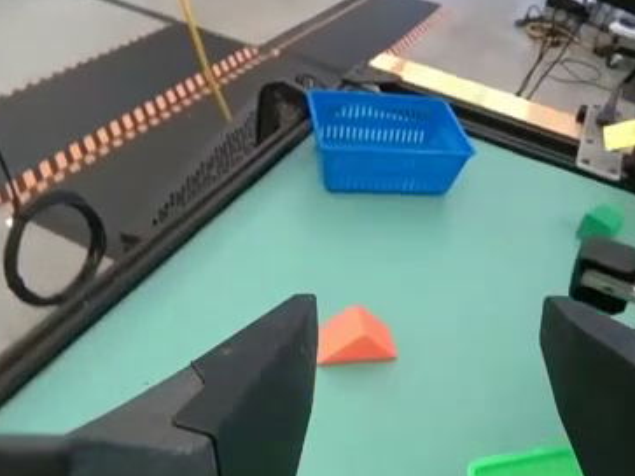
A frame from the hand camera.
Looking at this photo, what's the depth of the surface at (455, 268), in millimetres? 483 mm
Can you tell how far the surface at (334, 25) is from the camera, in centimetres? 309.3 cm
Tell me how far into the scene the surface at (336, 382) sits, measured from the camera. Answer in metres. 0.385 m
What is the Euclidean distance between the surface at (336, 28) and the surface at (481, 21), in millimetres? 998 mm
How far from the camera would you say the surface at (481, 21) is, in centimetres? 339.9 cm
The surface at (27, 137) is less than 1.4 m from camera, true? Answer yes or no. No
